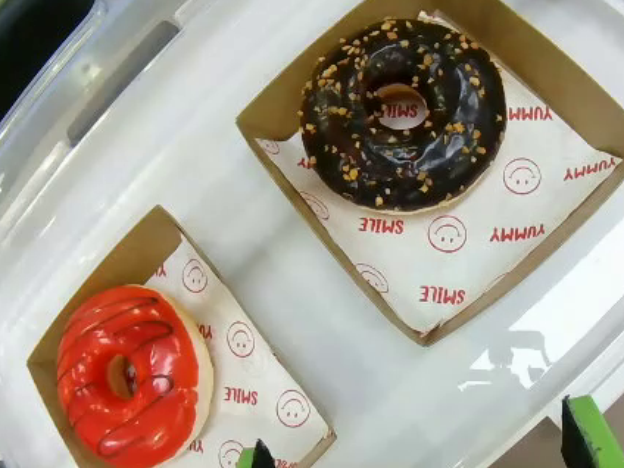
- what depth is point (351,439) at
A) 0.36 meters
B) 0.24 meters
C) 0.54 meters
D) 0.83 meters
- B) 0.24 meters
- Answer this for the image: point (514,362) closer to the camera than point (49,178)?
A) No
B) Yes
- B) Yes
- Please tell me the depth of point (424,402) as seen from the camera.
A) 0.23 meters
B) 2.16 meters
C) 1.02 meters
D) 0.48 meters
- A) 0.23 meters
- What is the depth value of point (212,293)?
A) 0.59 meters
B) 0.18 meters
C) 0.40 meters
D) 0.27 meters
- D) 0.27 meters
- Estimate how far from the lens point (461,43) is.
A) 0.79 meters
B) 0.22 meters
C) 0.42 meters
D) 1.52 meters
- B) 0.22 meters
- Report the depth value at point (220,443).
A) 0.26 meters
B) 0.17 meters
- A) 0.26 meters
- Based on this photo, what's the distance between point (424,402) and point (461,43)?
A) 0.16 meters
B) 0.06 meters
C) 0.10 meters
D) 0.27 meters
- A) 0.16 meters
